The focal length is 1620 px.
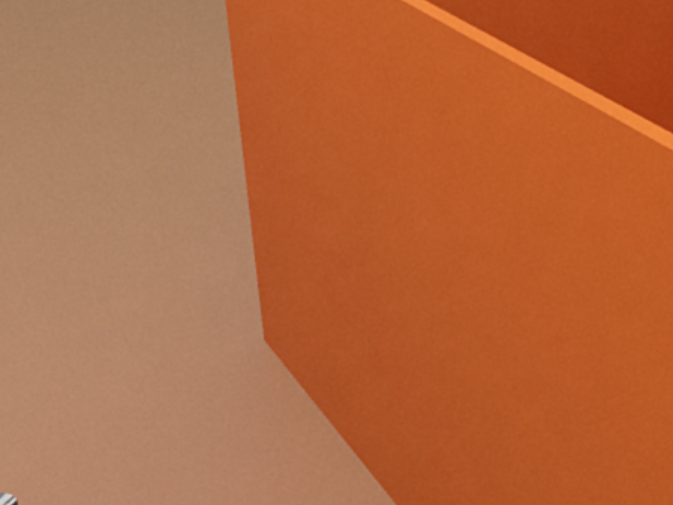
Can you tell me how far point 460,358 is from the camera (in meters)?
0.43

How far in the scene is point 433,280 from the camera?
0.43m

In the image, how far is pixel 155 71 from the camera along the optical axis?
0.95 meters

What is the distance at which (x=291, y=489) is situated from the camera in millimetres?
522

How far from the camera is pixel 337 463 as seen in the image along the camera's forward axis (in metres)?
0.53
